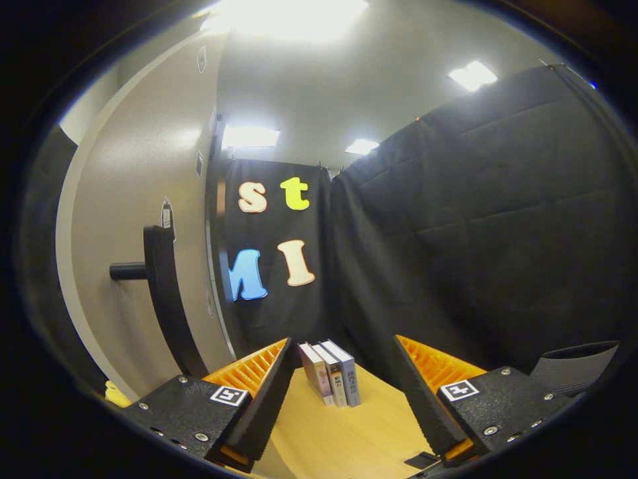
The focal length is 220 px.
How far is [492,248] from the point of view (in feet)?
1.701

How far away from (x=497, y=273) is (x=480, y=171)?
38.7 centimetres

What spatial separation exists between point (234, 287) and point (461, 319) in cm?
116.2

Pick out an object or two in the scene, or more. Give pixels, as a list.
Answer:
- dark handle [161, 293]
- cabinet door [132, 219]

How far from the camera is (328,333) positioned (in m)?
1.239

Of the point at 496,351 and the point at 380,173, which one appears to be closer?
the point at 496,351

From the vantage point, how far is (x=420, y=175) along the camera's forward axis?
81.7 centimetres

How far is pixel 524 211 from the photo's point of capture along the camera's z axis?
408 millimetres

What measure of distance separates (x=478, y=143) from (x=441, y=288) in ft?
2.097

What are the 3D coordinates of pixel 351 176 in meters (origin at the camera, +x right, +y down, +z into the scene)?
(0.213, -0.488, 1.403)

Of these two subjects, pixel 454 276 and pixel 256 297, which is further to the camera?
pixel 256 297

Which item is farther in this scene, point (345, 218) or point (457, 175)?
point (345, 218)

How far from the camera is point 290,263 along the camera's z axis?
133.8 centimetres

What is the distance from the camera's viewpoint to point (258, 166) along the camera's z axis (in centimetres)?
149.5

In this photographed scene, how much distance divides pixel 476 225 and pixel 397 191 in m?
0.464

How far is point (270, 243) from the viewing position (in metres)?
1.343

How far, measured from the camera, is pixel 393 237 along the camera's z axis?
3.272 ft

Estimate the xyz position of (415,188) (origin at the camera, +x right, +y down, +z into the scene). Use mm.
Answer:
(408, -256, 846)
